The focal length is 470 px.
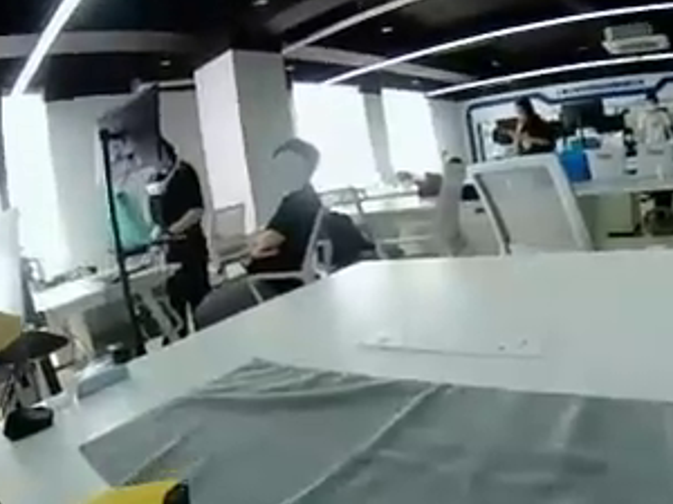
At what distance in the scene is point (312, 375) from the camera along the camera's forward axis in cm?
65.0

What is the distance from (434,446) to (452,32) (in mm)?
5747

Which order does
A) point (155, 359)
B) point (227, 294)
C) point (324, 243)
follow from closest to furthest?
1. point (155, 359)
2. point (227, 294)
3. point (324, 243)

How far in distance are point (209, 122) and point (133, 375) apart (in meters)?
4.567

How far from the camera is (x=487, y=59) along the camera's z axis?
235.75 inches

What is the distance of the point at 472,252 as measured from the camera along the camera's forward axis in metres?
2.620

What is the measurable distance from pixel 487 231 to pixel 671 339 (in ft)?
7.965

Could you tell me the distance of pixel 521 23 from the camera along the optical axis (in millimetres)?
4752

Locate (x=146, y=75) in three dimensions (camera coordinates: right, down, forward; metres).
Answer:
(-2.207, -1.990, 4.825)

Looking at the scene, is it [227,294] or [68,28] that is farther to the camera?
[68,28]

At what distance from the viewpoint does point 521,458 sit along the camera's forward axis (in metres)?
0.355

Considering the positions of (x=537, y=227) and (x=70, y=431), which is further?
(x=537, y=227)

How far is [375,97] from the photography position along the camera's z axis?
6014mm

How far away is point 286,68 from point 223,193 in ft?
5.133

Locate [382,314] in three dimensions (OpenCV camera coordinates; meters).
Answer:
(0.084, 0.115, 0.867)

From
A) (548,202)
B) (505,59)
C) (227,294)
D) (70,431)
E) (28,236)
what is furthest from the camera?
(505,59)

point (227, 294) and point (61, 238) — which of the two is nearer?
point (227, 294)

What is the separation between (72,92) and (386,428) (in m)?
5.446

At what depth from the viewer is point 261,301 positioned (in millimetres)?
2455

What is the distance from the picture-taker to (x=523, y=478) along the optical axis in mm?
327

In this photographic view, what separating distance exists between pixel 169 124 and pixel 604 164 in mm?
4452

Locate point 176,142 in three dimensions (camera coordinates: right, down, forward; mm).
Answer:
(-1852, -1244, 5101)

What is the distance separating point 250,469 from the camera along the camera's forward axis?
43.1 centimetres
